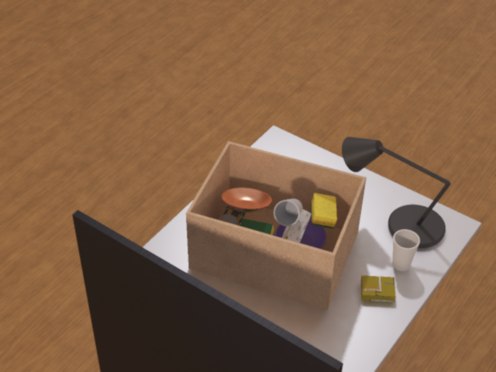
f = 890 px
What's the camera depth reading for the spot at pixel (196, 171)? Tell me briefly. -> In this image, the depth of the spot at pixel (196, 171) is roughly 400 cm.
What's the camera depth reading for the bowl located at (246, 199)? Tell me briefly. -> In this image, the depth of the bowl located at (246, 199) is roughly 247 cm.
What's the camera depth reading for the cup located at (404, 249)? Tell me briefly. -> In this image, the depth of the cup located at (404, 249) is roughly 237 cm.
What's the camera depth reading for the spot at pixel (1, 243)? Tell me briefly. -> In this image, the depth of the spot at pixel (1, 243) is roughly 367 cm.
